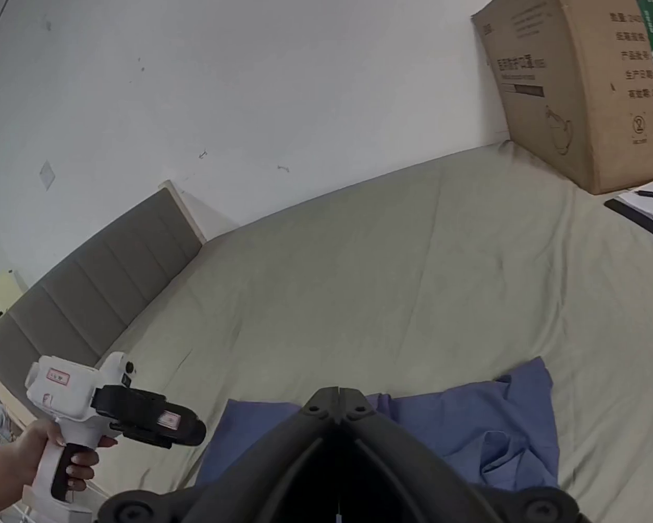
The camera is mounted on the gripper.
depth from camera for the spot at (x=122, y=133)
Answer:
I'd estimate 48.5in.
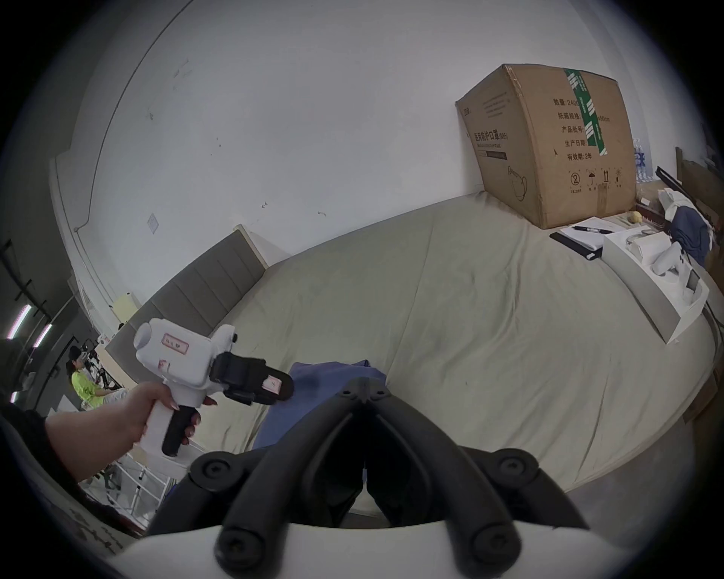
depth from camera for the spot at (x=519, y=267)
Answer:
I'd estimate 16.2in.
